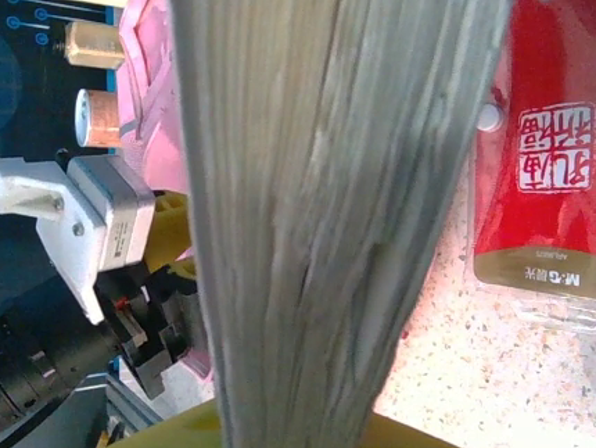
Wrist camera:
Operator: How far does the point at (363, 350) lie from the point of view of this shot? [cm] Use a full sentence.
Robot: In this image, the depth of the point at (363, 350) is roughly 6 centimeters.
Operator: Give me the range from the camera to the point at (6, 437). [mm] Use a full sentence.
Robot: From the lens, the point at (6, 437) is about 288 millimeters away.
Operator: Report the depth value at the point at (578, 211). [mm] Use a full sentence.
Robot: Seen from the camera, the point at (578, 211) lies at a depth of 223 millimeters.
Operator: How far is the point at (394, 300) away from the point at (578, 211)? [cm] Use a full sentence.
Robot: The point at (394, 300) and the point at (578, 211) sit about 19 centimeters from each other.
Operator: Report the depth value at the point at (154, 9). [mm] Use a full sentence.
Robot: Looking through the camera, the point at (154, 9) is about 501 millimeters away.
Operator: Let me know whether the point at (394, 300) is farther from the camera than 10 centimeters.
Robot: No
